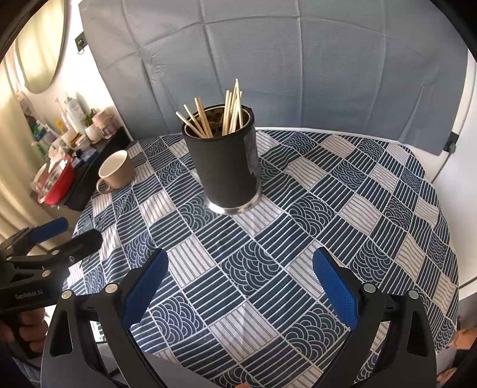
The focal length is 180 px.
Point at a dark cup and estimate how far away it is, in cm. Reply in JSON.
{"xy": [226, 162], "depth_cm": 25.7}
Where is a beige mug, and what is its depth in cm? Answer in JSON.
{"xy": [116, 170], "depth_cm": 39.8}
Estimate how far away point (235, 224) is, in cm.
33.9
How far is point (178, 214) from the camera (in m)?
0.371
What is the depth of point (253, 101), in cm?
44.3
